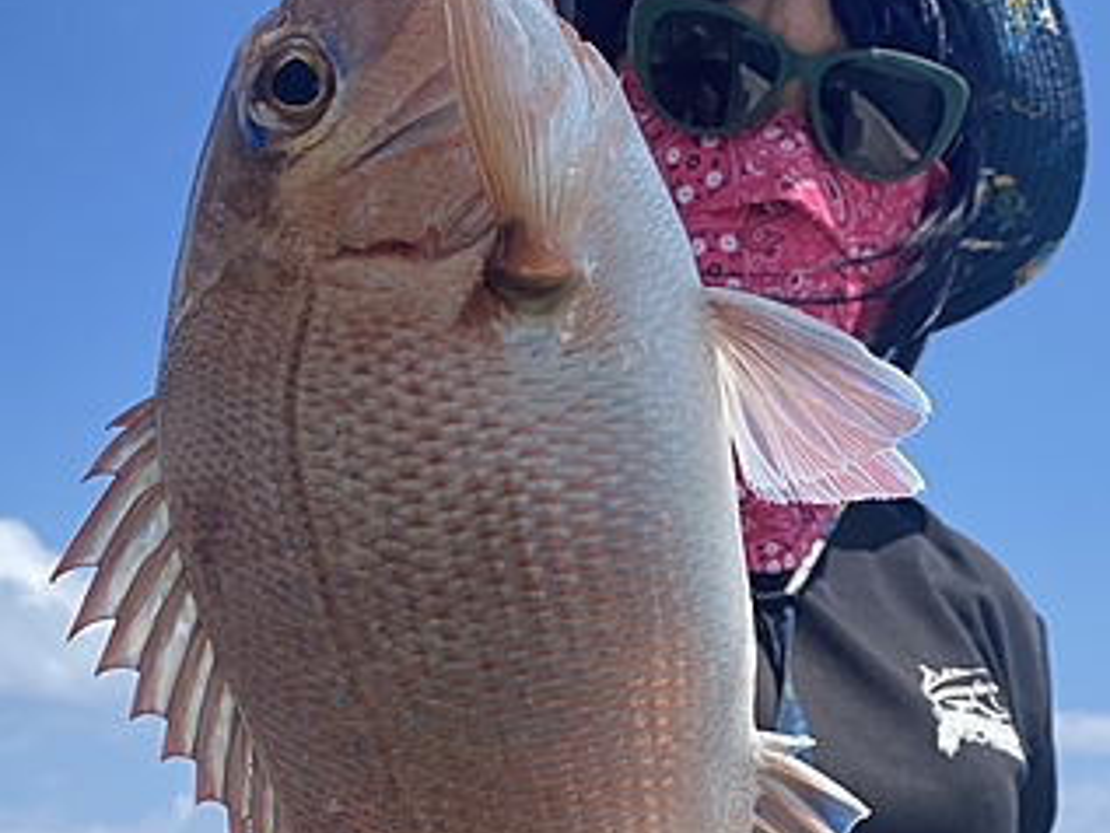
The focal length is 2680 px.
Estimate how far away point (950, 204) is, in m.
1.28
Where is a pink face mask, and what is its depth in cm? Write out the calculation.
Position in the image: (786, 253)
Opposite edges: (772, 113), (807, 558)
Span in pixels = √((807 − 772)² + (558 − 113)²) = 446 px
True span ≈ 19.4 cm
Depth = focal length × true span ÷ span in pixels = 2680 × 19.4 ÷ 446 = 116.6 cm
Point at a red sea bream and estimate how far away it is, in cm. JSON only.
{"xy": [498, 614], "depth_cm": 85.7}
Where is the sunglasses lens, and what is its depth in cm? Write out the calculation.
Position in the image: (709, 71)
Opposite edges: (646, 54), (772, 89)
Span in pixels = √((772 − 646)² + (89 − 54)²) = 131 px
True span ≈ 5.7 cm
Depth = focal length × true span ÷ span in pixels = 2680 × 5.7 ÷ 131 = 116.6 cm
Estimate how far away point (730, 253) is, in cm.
116.1
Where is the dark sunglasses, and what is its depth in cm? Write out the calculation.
Position in the image: (758, 68)
Opposite edges: (632, 43), (957, 131)
Span in pixels = √((957 − 632)² + (131 − 43)²) = 337 px
True span ≈ 14.6 cm
Depth = focal length × true span ÷ span in pixels = 2680 × 14.6 ÷ 337 = 116.1 cm
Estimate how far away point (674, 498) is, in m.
0.87
